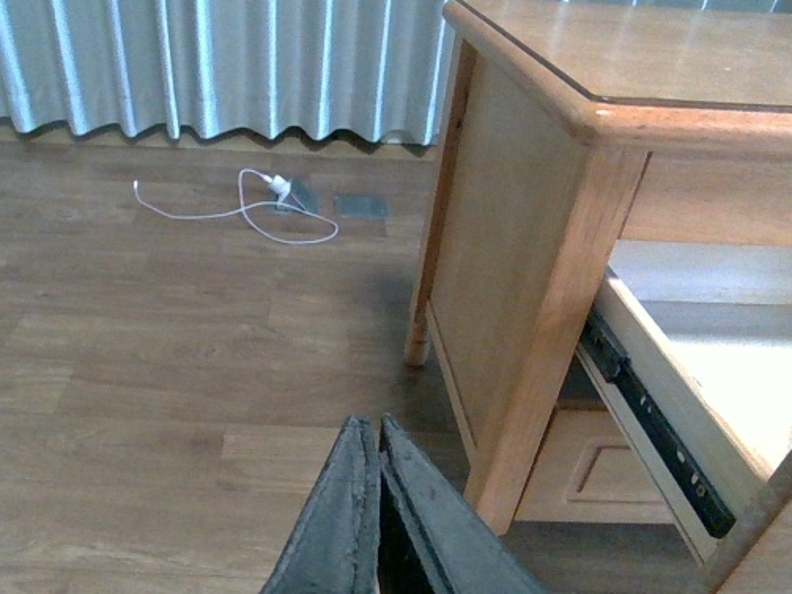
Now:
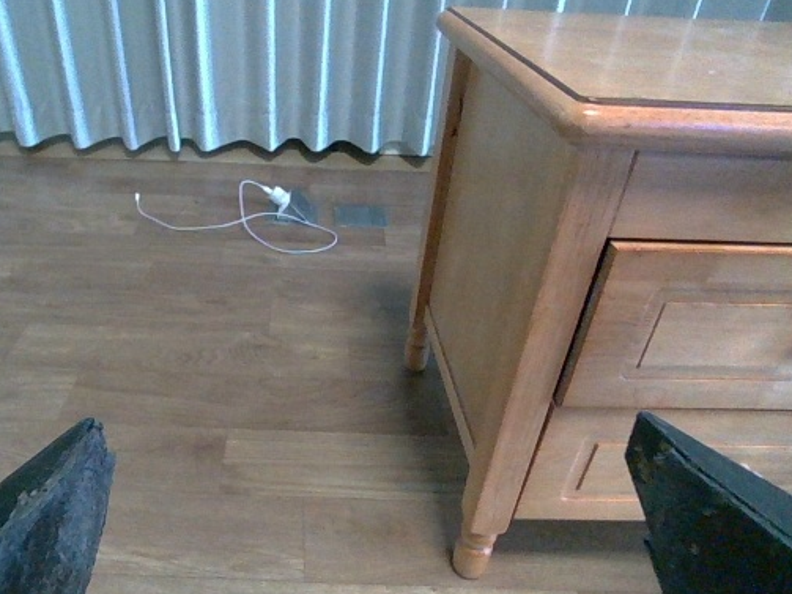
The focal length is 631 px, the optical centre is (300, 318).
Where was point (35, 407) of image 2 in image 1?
[31, 400]
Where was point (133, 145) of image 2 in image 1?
[131, 132]
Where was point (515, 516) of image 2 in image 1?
[516, 517]
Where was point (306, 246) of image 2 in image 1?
[306, 236]
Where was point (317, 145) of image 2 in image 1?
[318, 133]
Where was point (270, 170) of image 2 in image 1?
[270, 159]
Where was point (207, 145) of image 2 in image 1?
[206, 132]
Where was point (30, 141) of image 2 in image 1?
[27, 126]
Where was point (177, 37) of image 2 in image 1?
[176, 21]
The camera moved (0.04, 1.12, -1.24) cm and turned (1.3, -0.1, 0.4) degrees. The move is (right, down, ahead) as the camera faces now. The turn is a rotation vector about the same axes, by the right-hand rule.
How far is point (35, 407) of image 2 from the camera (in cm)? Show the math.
Match in image 1: (31, 400)
Lens distortion: small
Without the rotation = (31, 400) rotated by (-1.3, 0.1, -0.4) degrees = (32, 416)
Parallax in y = 416 - 407 = 9 px, too small to triangulate
Depth ≈ 88.2 cm
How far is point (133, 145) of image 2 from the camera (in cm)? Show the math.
Match in image 1: (131, 132)
Lens distortion: small
Without the rotation = (131, 132) rotated by (-1.3, 0.1, -0.4) degrees = (132, 149)
Parallax in y = 149 - 145 = 4 px, too small to triangulate
Depth ≈ 165.4 cm
